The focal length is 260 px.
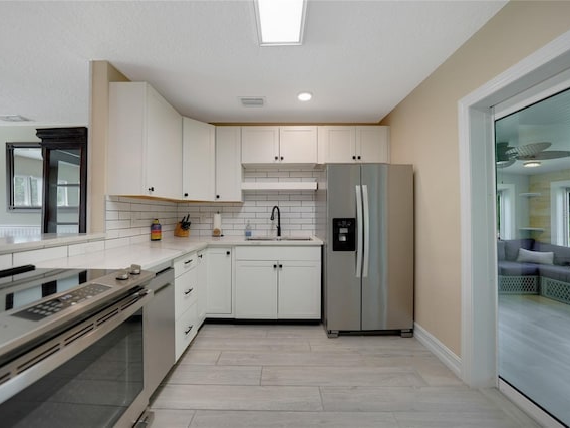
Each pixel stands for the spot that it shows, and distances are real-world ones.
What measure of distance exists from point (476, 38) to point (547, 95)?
0.62m

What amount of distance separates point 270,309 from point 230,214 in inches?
53.0

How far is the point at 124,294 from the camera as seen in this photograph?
3.84 ft

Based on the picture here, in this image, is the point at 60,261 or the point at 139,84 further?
the point at 139,84

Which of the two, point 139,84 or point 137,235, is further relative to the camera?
point 137,235

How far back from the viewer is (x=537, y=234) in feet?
5.35

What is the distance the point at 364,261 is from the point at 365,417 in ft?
4.22

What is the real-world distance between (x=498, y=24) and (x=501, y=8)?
79 millimetres

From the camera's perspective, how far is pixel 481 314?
188 cm

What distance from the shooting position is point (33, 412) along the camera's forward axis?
29.1 inches

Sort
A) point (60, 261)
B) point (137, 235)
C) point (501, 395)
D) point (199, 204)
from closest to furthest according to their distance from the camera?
point (60, 261) → point (501, 395) → point (137, 235) → point (199, 204)

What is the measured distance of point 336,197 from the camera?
2615 mm

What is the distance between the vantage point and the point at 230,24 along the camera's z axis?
168 cm

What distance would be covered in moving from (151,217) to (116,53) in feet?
4.97

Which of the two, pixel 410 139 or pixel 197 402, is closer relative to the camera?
pixel 197 402

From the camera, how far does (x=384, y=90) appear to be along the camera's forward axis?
258 centimetres

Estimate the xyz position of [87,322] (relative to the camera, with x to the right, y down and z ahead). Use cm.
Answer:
(-70, 38, 90)

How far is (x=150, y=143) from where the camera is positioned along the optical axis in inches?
86.6

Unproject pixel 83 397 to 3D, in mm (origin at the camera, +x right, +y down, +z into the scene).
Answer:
(-735, 668, 935)

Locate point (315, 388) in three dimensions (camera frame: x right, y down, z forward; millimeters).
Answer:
(209, 1205, 1821)

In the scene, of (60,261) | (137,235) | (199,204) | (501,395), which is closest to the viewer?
(60,261)

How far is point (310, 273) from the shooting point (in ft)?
9.22

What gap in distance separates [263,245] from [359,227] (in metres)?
1.01
